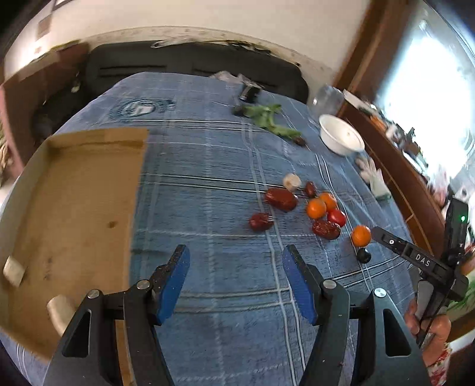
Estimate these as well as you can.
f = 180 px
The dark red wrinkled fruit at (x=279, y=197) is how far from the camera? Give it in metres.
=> 0.241 metres
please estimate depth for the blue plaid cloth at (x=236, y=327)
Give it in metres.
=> 0.143 metres
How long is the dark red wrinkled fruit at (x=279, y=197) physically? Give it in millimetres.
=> 46 millimetres
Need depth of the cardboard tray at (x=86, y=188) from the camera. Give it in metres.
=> 0.180 metres
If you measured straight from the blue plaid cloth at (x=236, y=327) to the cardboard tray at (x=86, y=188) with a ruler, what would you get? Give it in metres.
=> 0.243 metres
